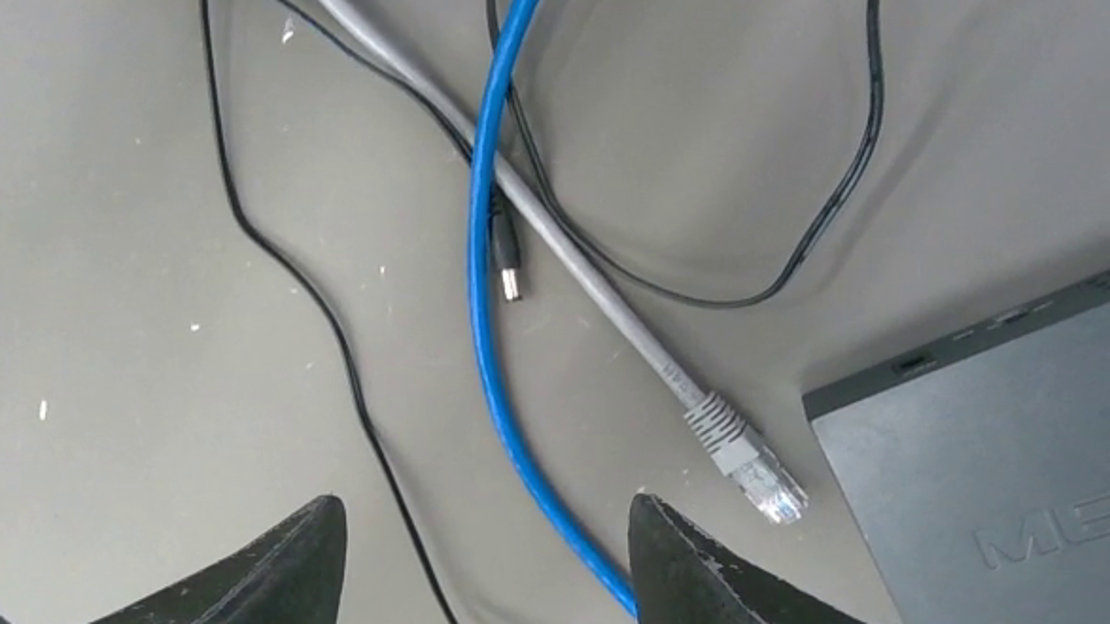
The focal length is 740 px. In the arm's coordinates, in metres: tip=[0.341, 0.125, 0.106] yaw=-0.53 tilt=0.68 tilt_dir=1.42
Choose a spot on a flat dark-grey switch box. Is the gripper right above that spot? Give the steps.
Flat dark-grey switch box: pixel (978, 520)
Where the gripper would land: (571, 406)
Offset right in the image ≈ 0.110 m
Offset up in the image ≈ -0.014 m
Image right, in the arm's axes = (cos(yaw), sin(yaw)) = (cos(-0.53), sin(-0.53)) = (0.863, -0.506)
Image up, in the arm's axes = (-sin(yaw), cos(yaw)) = (0.506, 0.863)
Move = offset right · image right + offset up · image up = 0.110 · (0.863, -0.506) + (-0.014) · (0.506, 0.863) = (0.088, -0.068) m
Target = tip + move = (0.341, 0.125) + (0.088, -0.068) = (0.429, 0.057) m
Length of the move = √(0.088² + (-0.068)²) = 0.111 m
Lined up (within 0.02 m)? 0.111 ≥ 0.02, so no
